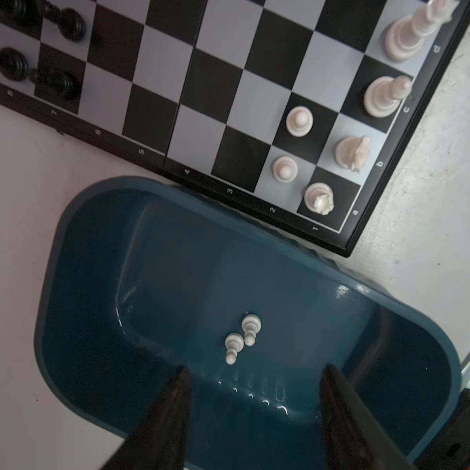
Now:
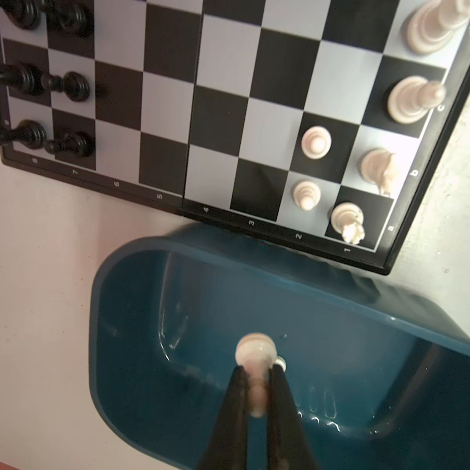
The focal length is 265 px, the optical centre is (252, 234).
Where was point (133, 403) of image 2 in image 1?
[79, 366]
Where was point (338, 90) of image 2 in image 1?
[324, 78]
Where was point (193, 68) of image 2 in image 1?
[195, 32]
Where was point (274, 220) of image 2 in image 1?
[251, 191]
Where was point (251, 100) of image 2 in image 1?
[245, 73]
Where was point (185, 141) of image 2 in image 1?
[176, 100]
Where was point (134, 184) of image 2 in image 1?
[117, 135]
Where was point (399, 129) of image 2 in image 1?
[371, 122]
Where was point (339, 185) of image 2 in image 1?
[315, 165]
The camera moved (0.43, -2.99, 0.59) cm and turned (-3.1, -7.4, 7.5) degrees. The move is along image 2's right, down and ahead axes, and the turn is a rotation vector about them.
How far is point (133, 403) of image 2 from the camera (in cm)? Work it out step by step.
In image 1: (79, 366)
Lens distortion: small, but non-square pixels can throw off triangulation
Estimated depth: about 20.3 cm
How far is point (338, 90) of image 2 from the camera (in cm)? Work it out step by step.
In image 1: (324, 78)
Lens distortion: small, but non-square pixels can throw off triangulation
Estimated depth: about 14.2 cm
